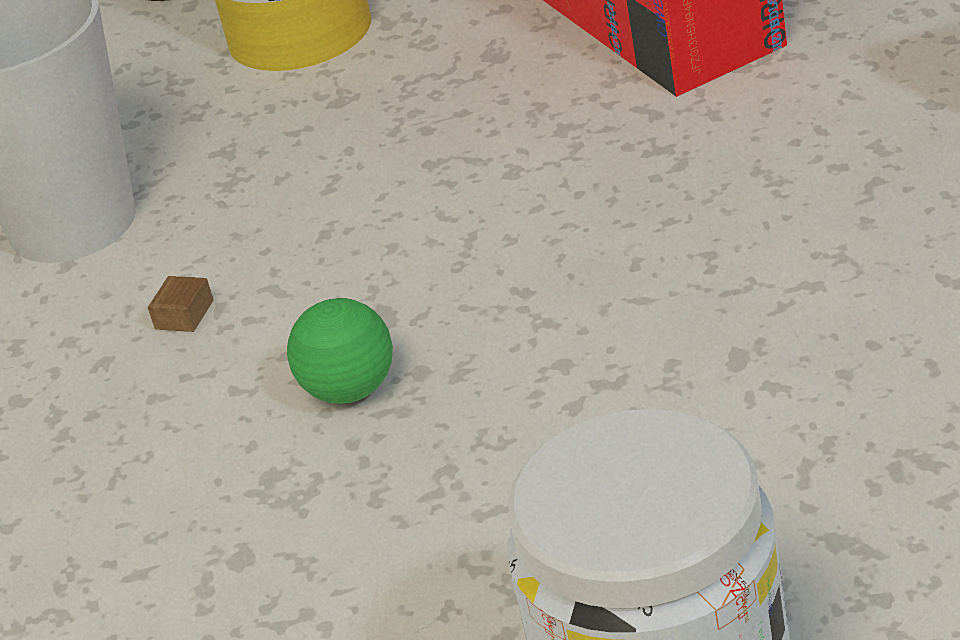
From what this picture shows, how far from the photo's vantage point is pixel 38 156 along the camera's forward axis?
99.2 cm

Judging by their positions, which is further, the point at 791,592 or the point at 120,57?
the point at 120,57

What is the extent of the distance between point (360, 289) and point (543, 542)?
324 mm

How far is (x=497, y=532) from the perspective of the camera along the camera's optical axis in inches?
33.06

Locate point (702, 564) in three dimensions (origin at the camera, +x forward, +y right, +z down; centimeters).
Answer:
(65.7, 6.5, 7.2)

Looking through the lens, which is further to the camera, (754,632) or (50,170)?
(50,170)

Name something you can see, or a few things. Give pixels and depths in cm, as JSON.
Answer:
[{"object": "block", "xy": [180, 303], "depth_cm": 96.7}, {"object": "ball", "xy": [339, 350], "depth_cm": 88.8}]

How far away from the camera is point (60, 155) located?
1.00 metres

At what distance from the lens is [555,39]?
1115mm

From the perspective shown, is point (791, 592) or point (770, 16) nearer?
point (791, 592)

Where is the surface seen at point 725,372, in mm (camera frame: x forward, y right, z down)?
(890, 97, 21)

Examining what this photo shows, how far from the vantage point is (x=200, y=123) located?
1.11m

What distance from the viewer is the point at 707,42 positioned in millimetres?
1047

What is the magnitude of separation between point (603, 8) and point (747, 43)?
0.242ft

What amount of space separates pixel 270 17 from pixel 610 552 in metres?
0.53

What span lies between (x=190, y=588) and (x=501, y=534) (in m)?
0.12

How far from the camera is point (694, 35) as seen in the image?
3.415 ft

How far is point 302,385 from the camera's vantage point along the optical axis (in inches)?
35.53
